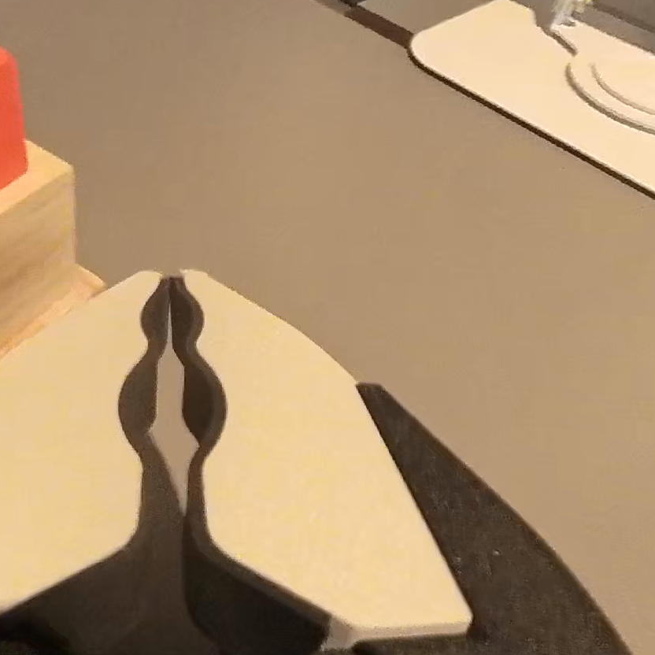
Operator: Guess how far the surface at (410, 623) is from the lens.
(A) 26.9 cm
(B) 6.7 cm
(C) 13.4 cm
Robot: B
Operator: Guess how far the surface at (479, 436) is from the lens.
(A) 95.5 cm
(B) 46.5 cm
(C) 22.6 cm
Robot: C
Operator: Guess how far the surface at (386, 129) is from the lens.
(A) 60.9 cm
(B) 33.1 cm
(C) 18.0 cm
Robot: B
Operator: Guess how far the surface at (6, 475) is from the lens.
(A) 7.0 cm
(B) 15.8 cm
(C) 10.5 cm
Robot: A
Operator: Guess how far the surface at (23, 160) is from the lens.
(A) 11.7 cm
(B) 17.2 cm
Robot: A
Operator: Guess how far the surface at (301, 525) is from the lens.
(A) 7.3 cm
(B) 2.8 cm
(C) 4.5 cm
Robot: A
